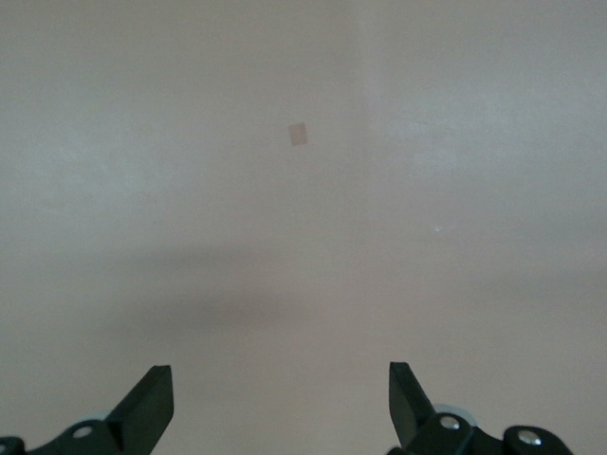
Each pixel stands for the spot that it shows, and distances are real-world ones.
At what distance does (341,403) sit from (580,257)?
419 millimetres

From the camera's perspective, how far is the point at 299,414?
1.912ft

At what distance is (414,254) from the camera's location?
54.2 centimetres

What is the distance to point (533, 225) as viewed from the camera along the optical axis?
529 mm

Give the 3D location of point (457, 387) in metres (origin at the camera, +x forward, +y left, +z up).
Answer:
(0.566, -0.234, -0.241)

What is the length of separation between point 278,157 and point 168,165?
0.16 meters

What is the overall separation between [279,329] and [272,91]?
35.3 cm

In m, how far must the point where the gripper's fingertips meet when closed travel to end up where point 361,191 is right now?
0.40

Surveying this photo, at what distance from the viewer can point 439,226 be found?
535 millimetres

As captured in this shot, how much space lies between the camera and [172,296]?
0.57m

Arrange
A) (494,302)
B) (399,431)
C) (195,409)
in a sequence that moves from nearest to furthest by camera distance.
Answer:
(399,431)
(494,302)
(195,409)

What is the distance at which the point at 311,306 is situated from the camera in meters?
0.56

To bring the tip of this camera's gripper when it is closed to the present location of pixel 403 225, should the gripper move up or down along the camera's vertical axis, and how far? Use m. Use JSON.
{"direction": "up", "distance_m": 0.072}

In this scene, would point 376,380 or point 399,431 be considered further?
point 376,380

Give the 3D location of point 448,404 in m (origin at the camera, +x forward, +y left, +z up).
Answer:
(0.570, -0.222, -0.270)

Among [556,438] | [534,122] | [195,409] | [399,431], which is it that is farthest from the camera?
[195,409]

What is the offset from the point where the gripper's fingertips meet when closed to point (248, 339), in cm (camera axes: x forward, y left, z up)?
(40.6, 7.9, -10.6)

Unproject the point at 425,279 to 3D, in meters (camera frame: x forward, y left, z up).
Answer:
(0.546, -0.177, -0.071)

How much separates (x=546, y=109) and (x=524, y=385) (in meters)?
0.41

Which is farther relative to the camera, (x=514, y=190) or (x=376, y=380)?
(x=376, y=380)

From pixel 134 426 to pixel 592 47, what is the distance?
0.66 metres

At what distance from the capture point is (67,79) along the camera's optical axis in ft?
1.74

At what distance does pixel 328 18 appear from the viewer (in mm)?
505

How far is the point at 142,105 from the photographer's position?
20.89 inches

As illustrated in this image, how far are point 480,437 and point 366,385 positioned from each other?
19.89 inches

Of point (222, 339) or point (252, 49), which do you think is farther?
point (222, 339)

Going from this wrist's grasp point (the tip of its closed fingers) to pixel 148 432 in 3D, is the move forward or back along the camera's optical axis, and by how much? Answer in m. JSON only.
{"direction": "back", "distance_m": 0.037}
